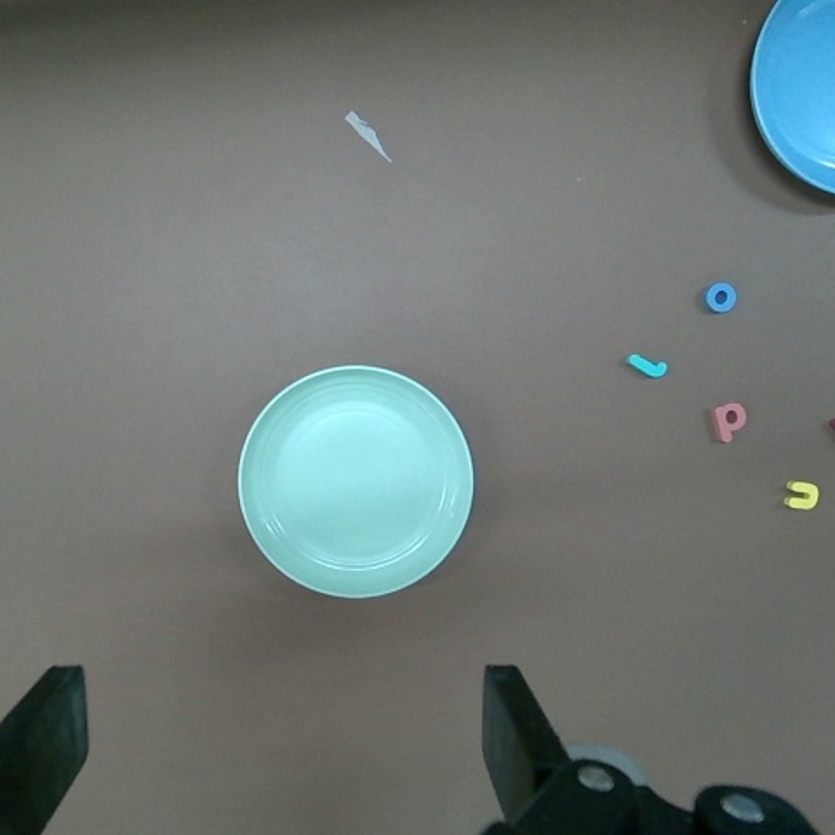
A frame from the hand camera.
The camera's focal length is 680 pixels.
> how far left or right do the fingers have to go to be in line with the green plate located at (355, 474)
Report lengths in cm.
3 right
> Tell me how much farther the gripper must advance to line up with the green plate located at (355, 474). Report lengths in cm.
42
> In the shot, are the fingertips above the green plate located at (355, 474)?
no
